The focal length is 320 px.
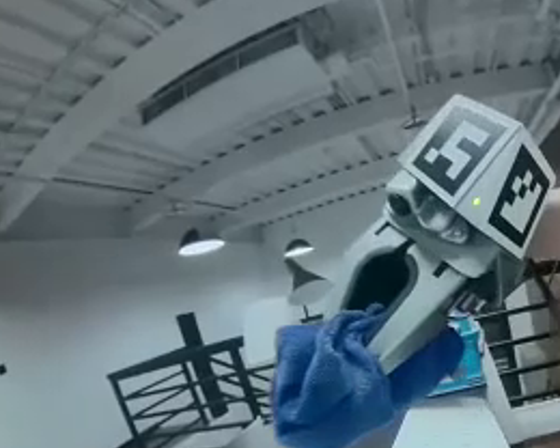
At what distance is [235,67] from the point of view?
244.9cm

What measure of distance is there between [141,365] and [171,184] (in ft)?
8.345

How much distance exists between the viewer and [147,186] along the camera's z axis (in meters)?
4.556

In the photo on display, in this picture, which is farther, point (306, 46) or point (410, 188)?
point (306, 46)

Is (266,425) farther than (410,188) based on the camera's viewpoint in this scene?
Yes

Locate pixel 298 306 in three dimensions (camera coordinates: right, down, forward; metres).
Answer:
(0.047, 0.245, 0.995)

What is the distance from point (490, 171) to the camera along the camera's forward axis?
5.98 inches

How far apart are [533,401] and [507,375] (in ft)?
0.793

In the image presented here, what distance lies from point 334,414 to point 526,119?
15.579 ft

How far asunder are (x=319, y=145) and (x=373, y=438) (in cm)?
361.8

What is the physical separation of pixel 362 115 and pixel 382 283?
12.027 ft

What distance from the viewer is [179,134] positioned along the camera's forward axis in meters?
3.111

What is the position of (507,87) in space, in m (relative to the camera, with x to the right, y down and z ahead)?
(2.147, -1.616, 2.904)

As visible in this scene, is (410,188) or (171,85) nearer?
(410,188)

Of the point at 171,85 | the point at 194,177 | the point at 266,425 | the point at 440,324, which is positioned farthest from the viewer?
the point at 194,177

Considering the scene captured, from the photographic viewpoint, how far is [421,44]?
2.601 metres

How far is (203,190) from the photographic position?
4414 mm

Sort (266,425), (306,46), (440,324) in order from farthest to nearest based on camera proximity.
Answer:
(306,46) → (266,425) → (440,324)

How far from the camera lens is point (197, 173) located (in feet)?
14.723

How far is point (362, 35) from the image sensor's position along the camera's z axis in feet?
8.091

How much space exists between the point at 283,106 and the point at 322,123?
36.74 inches

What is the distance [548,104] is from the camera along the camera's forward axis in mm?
2734

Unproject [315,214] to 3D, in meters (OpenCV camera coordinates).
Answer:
(0.552, -0.162, 5.468)
